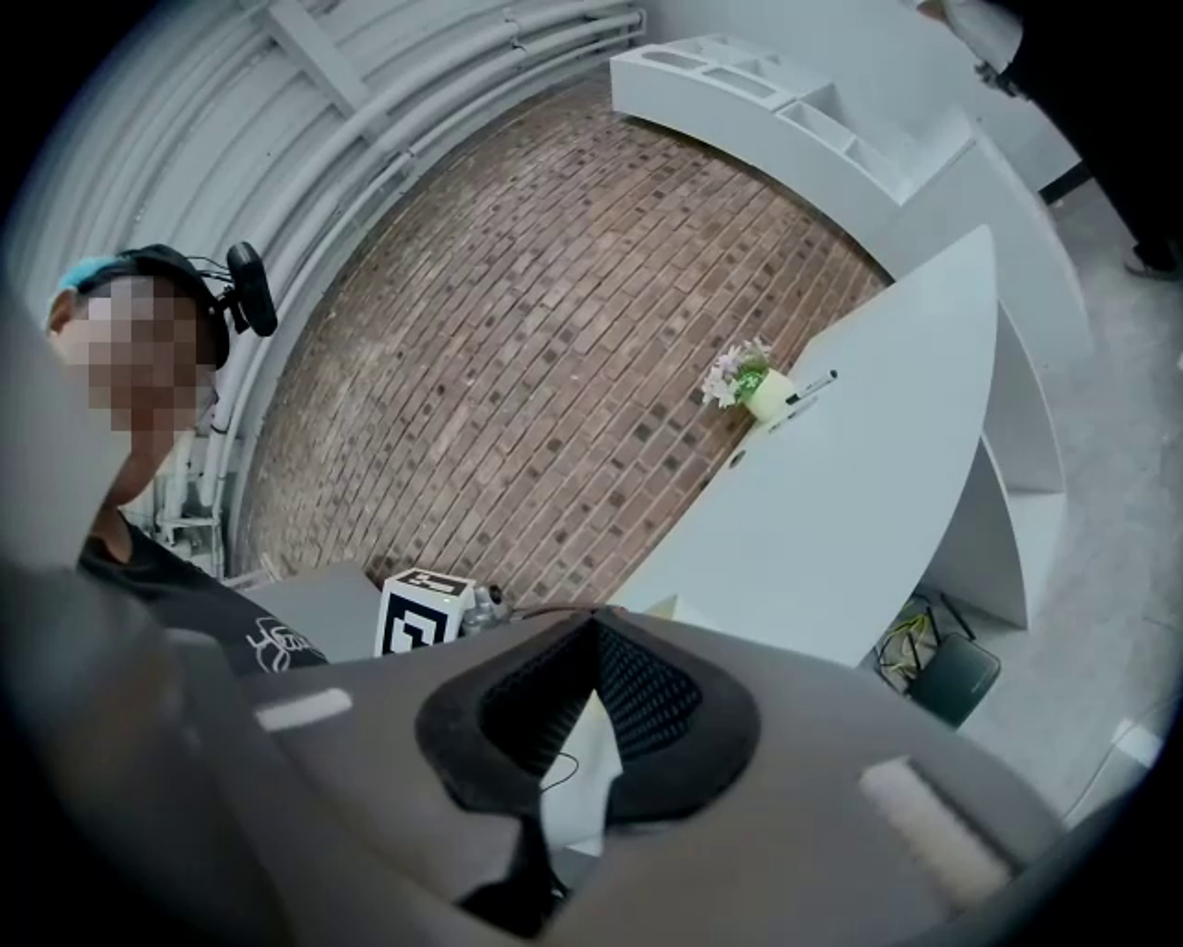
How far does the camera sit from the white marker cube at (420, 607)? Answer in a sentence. In this image, the depth of the white marker cube at (420, 607) is roughly 159 millimetres.
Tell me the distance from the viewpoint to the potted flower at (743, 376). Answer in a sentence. The camera sees the potted flower at (743, 376) at a depth of 588 millimetres.
